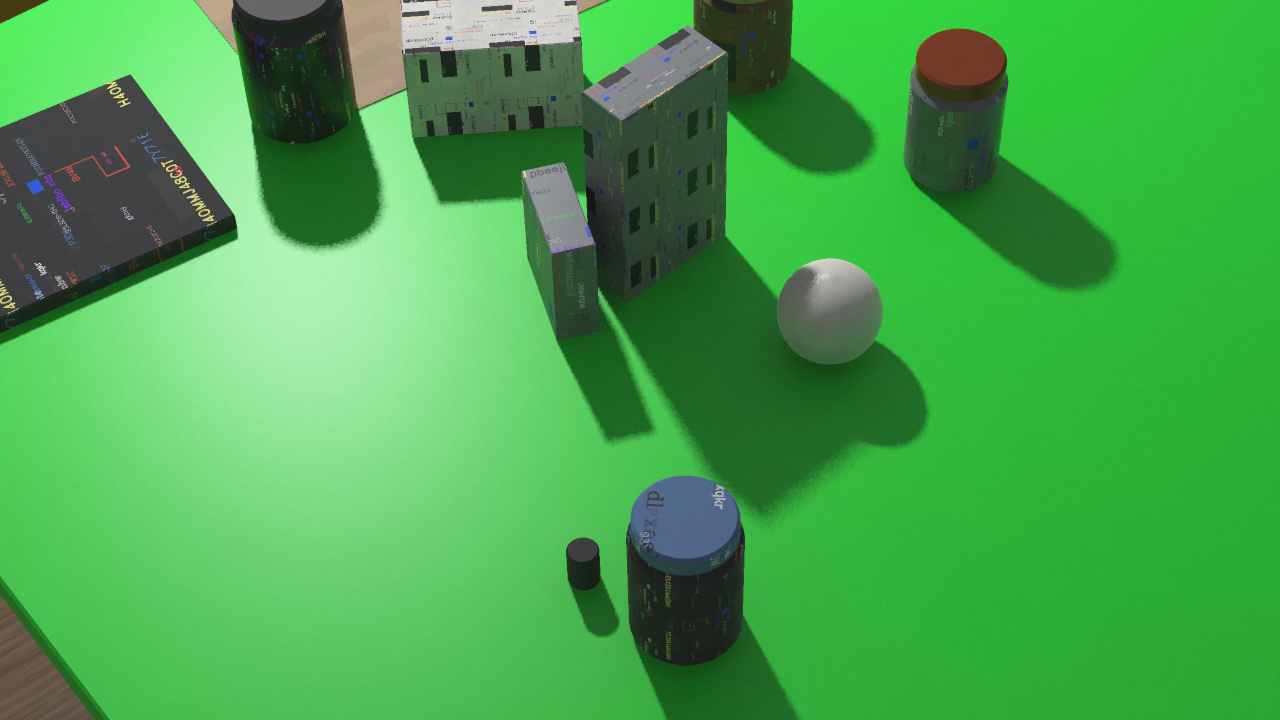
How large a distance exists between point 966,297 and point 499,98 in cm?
34.7

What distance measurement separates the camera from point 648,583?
1345 mm

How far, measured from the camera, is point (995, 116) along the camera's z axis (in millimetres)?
1596

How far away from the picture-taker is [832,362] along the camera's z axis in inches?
59.93

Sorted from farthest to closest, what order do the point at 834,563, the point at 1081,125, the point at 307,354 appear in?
1. the point at 1081,125
2. the point at 307,354
3. the point at 834,563

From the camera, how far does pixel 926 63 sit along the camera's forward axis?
1583 mm

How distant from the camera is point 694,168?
5.076 ft

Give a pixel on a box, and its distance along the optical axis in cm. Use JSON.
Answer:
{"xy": [491, 65], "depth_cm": 164.0}

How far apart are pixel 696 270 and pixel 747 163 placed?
10.6cm

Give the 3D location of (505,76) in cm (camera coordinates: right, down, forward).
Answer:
(-9.1, -19.2, 164.9)

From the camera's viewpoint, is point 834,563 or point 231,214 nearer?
point 834,563

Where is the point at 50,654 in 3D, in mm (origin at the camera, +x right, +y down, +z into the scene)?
(-346, 173, 1428)

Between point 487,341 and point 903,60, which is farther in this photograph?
point 903,60

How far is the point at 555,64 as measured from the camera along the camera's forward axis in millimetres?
1645

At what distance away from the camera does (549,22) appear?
1645 millimetres

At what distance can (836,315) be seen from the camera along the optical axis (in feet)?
4.915

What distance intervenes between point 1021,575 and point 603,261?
0.343 m

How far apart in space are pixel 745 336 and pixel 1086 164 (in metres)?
0.281

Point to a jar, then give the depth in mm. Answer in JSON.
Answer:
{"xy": [685, 570], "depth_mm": 1327}
